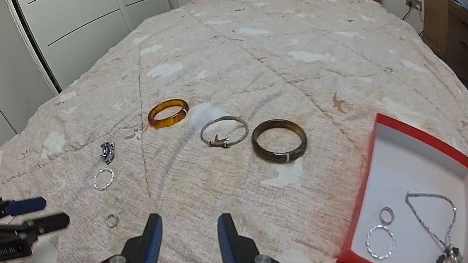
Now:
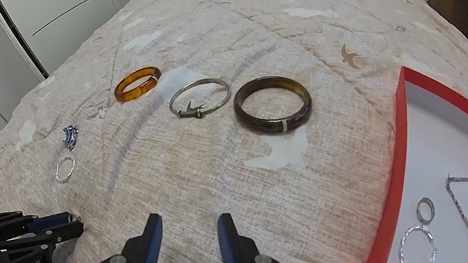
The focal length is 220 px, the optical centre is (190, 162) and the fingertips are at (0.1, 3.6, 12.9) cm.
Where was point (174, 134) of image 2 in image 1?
[208, 158]
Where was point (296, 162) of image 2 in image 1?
[295, 182]
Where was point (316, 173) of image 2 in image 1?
[308, 190]
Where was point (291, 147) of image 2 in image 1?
[292, 172]
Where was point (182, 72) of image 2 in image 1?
[209, 108]
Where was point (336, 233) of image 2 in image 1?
[321, 227]
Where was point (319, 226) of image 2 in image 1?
[310, 223]
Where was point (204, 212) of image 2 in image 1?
[235, 214]
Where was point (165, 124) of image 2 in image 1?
[199, 151]
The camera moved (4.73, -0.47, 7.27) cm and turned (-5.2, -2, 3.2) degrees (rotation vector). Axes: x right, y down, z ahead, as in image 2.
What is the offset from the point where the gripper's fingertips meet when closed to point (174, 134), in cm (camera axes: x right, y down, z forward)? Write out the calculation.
In image 1: (208, 158)
Lens distortion: small
With the camera's turn undone = (208, 158) rotated by (5.2, 2, -3.2) degrees = (215, 137)
Disparity in x = 215 − 174 = 41 px
Pixels from centre = 215 − 190 = 25 px
Depth = (focal length × move right − pixels from centre × move ahead) / disparity = (220 × 4.73 − 25 × 7.27) / 41 = (1040.6 − 181.75) / 41 = 858.85 / 41 = 20.9 cm
Right of the camera = (x − centre x) × depth / focal length = (174 − 190) × 20.9 / 220 = -1.5 cm
Down from the camera = (y − centre y) × depth / focal length = (134 − 162) × 20.9 / 220 = -2.7 cm
From the fingertips = (right, down, depth) − fingertips = (-1.5, -2.7, 20.9) − (0.1, 3.6, 12.9) = (-1.6, -6.3, 8.0) cm
Would the fingertips close on that exact spot? no
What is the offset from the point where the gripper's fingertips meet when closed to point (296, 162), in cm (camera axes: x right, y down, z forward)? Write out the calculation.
In image 1: (295, 182)
Lens distortion: small
With the camera's turn undone = (295, 182) rotated by (5.2, 2, -3.2) degrees = (305, 156)
Disparity in x = 305 − 296 = 9 px, too small to triangulate
Depth by eye ≈ 15.0 cm
Right of the camera ≈ 8.0 cm
Down from the camera ≈ 0.0 cm
From the fingertips = (right, down, depth) − fingertips = (8.0, 0.0, 15.0) − (0.1, 3.6, 12.9) = (7.9, -3.6, 2.1) cm
Would the fingertips close on that exact spot? no
